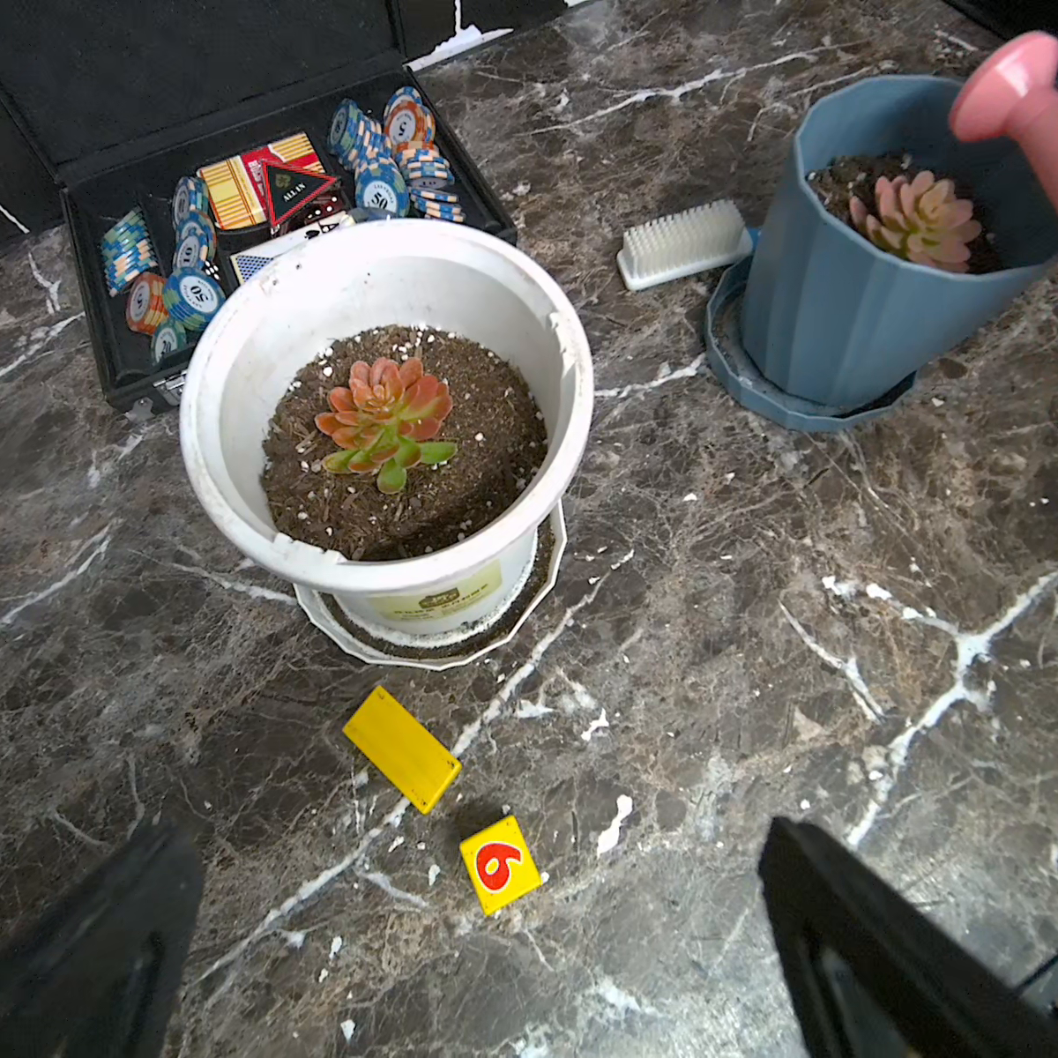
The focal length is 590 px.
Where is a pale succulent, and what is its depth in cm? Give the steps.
Location: (924, 226)
Edges: (876, 200), (977, 237)
Span in the image = √((977 − 876)² + (237 − 200)²) = 108 px
Real span ≈ 5.3 cm
Distance from the camera = focal length × real span ÷ span in the image = 590 × 5.3 ÷ 108 = 29.0 cm
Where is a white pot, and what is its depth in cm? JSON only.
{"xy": [418, 273], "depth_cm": 28.0}
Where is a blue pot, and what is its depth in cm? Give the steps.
Location: (853, 314)
Edges: (799, 128), (949, 348)
Span in the image = √((949 − 799)² + (348 − 128)²) = 266 px
Real span ≈ 13.9 cm
Distance from the camera = focal length × real span ÷ span in the image = 590 × 13.9 ÷ 266 = 30.8 cm
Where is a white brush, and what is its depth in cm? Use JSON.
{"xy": [695, 240], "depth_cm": 40.7}
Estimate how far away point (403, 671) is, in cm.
33.3
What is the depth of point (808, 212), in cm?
28.7
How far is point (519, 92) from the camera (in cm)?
51.8
